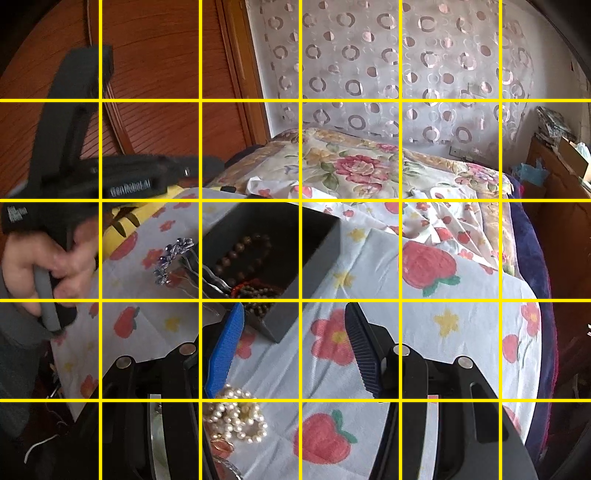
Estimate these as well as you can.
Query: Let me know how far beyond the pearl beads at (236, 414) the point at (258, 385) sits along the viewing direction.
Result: about 3.2cm
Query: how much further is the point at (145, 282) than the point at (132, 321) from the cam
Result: about 4.8cm
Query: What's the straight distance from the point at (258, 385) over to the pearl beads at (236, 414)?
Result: about 3.6cm
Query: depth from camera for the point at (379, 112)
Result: about 155.0cm
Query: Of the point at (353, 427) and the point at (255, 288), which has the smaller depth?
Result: the point at (353, 427)
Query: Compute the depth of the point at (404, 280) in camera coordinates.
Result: about 23.1cm
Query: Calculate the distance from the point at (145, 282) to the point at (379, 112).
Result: about 196.7cm
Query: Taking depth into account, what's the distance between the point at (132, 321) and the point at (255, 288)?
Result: about 18.5cm
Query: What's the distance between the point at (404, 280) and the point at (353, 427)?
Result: about 16.2cm
